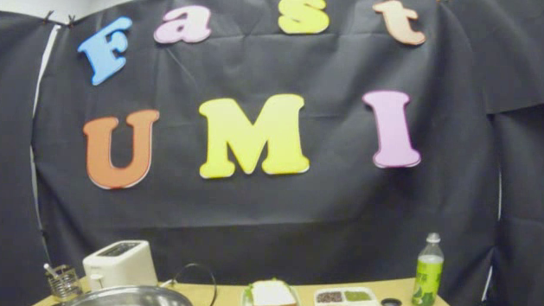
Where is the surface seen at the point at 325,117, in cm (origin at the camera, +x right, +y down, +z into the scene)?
(17.8, -14.3, 92.7)

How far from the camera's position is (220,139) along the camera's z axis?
0.932 metres

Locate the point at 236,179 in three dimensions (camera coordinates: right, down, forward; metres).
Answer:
(-0.116, 0.096, 0.903)

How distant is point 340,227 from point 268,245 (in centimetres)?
24.5

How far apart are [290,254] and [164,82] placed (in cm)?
82.8

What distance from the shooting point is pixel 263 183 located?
0.897m

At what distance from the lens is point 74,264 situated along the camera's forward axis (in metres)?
0.781

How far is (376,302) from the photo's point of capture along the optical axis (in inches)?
21.52

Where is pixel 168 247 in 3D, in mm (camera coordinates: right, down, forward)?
(-359, 352, 850)

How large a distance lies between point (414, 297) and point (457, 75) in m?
0.946

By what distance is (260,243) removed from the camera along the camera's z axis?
857 millimetres

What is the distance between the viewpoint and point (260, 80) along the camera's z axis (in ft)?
3.159

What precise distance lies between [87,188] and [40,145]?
31.6cm

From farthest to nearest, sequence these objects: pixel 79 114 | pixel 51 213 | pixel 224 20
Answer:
pixel 224 20 > pixel 79 114 > pixel 51 213

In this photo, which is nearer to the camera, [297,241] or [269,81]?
[297,241]

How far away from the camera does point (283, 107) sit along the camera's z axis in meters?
0.945

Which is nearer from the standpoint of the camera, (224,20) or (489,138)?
(489,138)

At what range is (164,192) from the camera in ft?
2.915

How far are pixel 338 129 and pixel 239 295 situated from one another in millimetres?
665

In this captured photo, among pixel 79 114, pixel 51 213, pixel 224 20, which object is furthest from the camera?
pixel 224 20

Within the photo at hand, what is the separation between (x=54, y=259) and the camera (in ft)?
2.474

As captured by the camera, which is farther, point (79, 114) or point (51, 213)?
point (79, 114)

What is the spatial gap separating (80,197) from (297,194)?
0.784m
